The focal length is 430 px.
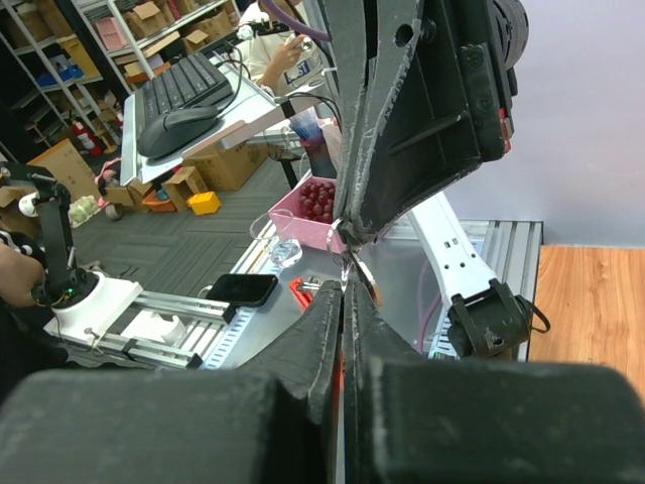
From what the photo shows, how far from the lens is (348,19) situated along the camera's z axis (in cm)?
17.9

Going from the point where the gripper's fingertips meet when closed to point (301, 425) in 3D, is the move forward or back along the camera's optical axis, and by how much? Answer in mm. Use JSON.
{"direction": "back", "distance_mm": 101}

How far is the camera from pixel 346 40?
18.0cm

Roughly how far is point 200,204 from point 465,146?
2.926m

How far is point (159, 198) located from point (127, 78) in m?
1.801

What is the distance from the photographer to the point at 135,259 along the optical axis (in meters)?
2.855

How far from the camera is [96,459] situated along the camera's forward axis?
3.1cm

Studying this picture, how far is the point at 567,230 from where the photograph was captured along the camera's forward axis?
72.7 cm

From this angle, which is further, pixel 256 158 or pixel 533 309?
pixel 256 158

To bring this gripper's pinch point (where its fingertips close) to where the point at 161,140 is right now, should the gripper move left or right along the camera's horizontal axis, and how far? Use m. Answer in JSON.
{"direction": "left", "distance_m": 0.186}

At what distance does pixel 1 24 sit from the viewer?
391.0cm

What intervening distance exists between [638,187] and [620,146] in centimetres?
7.6

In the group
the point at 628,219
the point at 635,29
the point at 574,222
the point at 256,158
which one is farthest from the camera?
the point at 256,158

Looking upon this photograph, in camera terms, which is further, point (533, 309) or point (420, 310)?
point (420, 310)

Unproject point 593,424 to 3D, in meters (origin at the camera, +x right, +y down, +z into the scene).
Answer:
(0.020, 0.013, 0.030)

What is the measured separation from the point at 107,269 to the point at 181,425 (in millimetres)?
3162

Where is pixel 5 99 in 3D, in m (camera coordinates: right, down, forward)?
(-2.769, -1.250, 3.882)

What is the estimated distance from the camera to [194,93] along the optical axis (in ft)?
1.964

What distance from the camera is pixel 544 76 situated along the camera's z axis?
23.00 inches

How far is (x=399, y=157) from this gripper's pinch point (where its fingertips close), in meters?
0.061

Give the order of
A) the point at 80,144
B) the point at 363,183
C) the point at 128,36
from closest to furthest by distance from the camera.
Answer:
the point at 363,183, the point at 128,36, the point at 80,144

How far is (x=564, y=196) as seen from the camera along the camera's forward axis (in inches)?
27.04

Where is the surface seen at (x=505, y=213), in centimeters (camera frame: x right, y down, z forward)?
(32.9, -5.2, 75.9)

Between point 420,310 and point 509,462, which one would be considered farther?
point 420,310

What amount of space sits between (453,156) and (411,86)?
3.7 cm

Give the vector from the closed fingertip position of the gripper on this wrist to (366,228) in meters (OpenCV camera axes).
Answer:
(0.014, -0.022, 0.002)

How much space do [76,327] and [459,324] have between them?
0.760 metres
